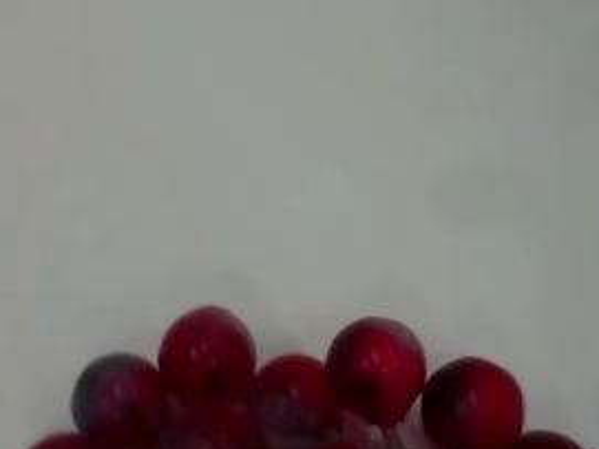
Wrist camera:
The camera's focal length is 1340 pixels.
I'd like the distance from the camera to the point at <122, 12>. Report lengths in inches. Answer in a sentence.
Looking through the camera, the point at <122, 12> is about 12.6 in away.
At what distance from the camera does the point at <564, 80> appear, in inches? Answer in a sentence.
Measured from the camera, the point at <564, 80> is 11.9 in away.
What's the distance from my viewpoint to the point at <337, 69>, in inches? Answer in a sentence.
As far as I can tell, the point at <337, 69> is 12.1 in from the camera.
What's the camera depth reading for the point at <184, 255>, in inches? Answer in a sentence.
In this image, the depth of the point at <184, 255> is roughly 11.3 in.
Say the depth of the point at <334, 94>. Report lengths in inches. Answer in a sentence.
The camera is separated from the point at <334, 94> by 12.0 in.
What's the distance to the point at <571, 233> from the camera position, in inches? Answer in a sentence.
From the viewpoint of this photo, the point at <571, 233> is 11.2 in away.
